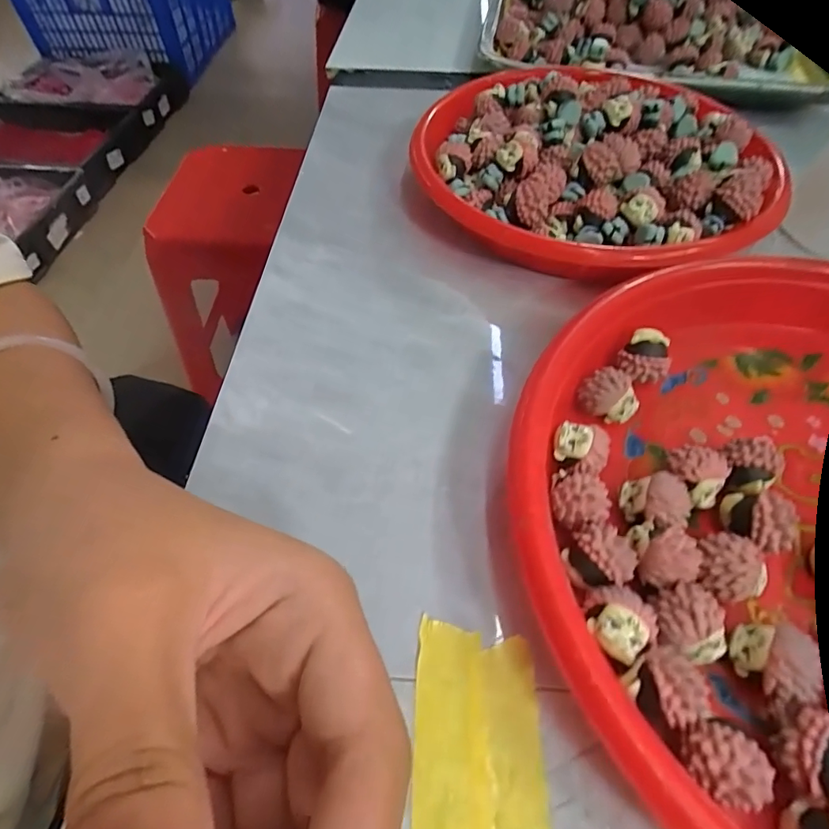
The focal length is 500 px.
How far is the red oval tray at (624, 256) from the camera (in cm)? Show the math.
Edge pixels: (413, 172), (791, 175)
Actual size: about 20.8 cm
Size in pixels = sqrt((791 - 413)^2 + (175 - 172)^2) = 378 px
Distance = focal length * actual size / size in pixels = 500 * 20.8 / 378 = 27.5 cm
